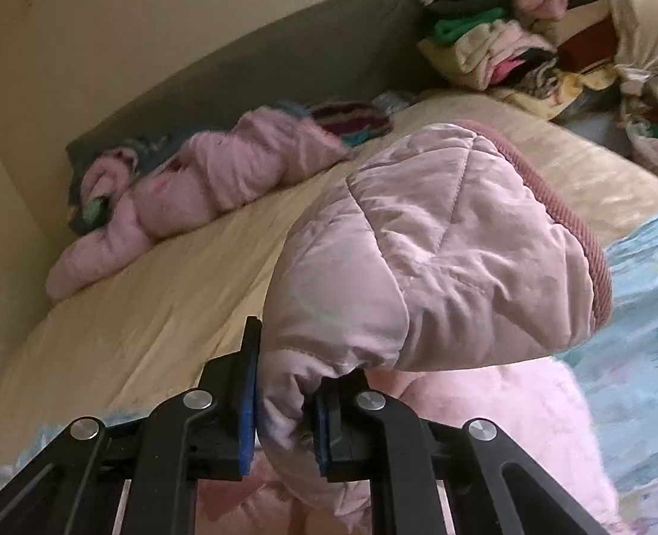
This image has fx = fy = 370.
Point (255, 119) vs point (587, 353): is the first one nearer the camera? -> nope
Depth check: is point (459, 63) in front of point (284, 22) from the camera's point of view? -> yep
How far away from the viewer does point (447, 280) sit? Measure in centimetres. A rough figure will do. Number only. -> 10
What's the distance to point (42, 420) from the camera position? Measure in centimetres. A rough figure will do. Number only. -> 60
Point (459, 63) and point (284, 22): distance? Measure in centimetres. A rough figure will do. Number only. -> 93
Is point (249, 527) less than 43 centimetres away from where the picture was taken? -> yep
